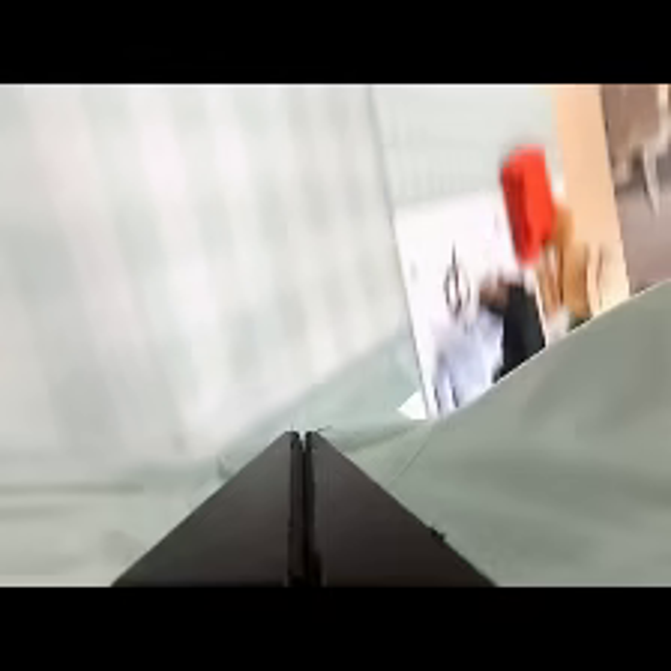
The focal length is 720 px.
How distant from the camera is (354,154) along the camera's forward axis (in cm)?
71.0

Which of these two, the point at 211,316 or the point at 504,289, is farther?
the point at 504,289

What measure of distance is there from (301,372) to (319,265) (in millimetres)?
103

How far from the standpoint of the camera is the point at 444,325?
89.4cm

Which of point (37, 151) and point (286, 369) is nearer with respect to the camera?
point (37, 151)

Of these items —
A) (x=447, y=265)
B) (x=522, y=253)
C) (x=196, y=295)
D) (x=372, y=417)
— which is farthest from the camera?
(x=522, y=253)

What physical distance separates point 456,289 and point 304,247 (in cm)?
39.5

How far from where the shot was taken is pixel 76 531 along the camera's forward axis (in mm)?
388

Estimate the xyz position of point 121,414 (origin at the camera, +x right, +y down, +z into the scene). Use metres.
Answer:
(-0.112, 0.040, 0.421)

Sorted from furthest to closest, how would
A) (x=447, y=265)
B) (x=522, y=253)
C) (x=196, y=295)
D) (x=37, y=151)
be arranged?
(x=522, y=253)
(x=447, y=265)
(x=196, y=295)
(x=37, y=151)

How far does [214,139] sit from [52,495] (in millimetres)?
269

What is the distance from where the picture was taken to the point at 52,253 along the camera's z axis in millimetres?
383

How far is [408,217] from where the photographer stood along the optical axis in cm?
83.1

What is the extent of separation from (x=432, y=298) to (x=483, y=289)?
0.710ft

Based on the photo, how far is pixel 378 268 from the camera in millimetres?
744

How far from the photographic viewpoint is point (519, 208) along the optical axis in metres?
1.260

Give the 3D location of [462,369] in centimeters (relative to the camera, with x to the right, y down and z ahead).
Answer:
(19.1, 2.9, 91.6)

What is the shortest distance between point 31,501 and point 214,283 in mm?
198

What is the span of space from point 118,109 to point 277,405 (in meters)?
0.245

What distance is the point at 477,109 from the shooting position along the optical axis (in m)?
1.124

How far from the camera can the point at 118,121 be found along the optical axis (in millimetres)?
426

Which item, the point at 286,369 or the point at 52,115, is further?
the point at 286,369

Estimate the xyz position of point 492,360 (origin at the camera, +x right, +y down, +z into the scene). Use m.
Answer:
(0.251, 0.019, 1.004)
